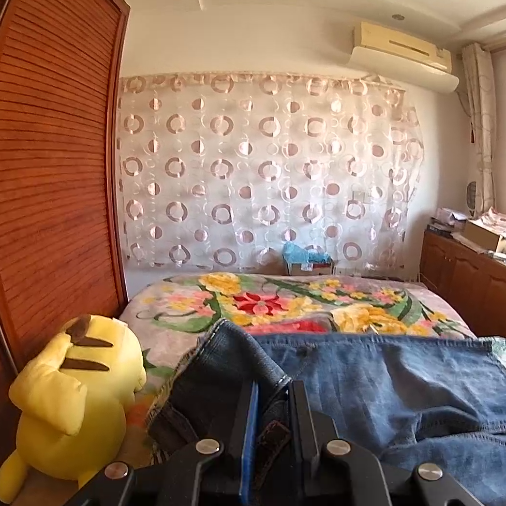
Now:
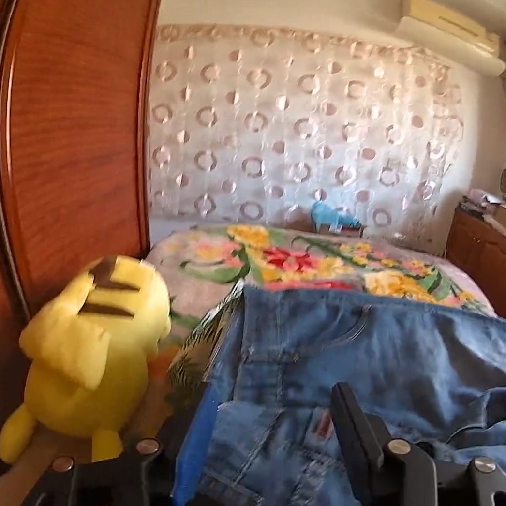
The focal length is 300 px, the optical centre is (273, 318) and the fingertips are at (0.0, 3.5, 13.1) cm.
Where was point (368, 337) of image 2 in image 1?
[309, 375]
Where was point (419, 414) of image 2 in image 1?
[354, 438]
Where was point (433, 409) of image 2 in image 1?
[368, 433]
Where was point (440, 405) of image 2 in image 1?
[376, 429]
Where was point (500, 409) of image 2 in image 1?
[440, 428]
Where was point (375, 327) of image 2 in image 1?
[317, 365]
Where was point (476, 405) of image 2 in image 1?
[407, 428]
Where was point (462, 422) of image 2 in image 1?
[392, 444]
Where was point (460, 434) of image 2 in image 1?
[386, 455]
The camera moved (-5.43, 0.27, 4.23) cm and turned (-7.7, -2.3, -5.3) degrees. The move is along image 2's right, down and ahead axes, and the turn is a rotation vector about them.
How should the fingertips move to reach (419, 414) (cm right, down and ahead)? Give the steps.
Same point in image 1: (354, 438)
Lens distortion: too large to triangulate
Estimated depth ~ 25.0 cm
Right of the camera ~ 13.8 cm
Down from the camera ~ 9.1 cm
From the fingertips = (right, down, depth) - fingertips = (13.8, 9.1, 25.0) - (0.0, 3.5, 13.1) = (13.8, 5.6, 11.9) cm
Between the fingers? no
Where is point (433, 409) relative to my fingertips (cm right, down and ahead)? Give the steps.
Same point in image 1: (368, 433)
Lens distortion: too large to triangulate
Estimated depth ~ 25.2 cm
Right of the camera ~ 15.4 cm
Down from the camera ~ 8.8 cm
From the fingertips = (right, down, depth) - fingertips = (15.4, 8.8, 25.2) - (0.0, 3.5, 13.1) = (15.4, 5.3, 12.1) cm
Between the fingers? no
